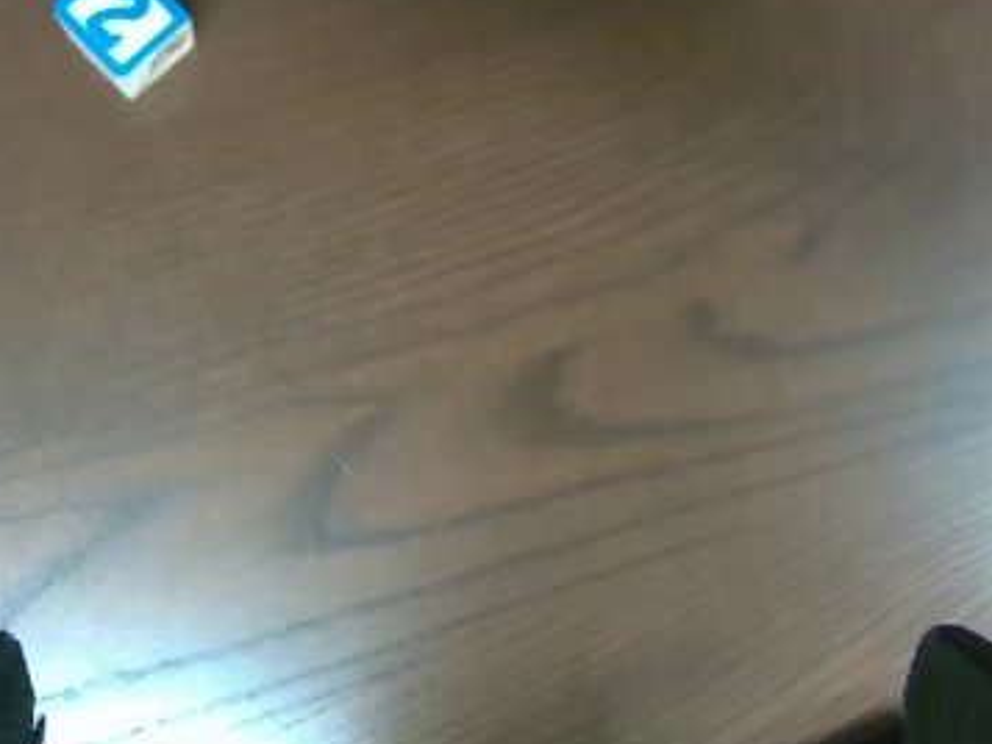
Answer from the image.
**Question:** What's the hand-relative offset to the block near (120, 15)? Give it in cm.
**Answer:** left 10.3 cm / up 5.6 cm / forward 22.0 cm

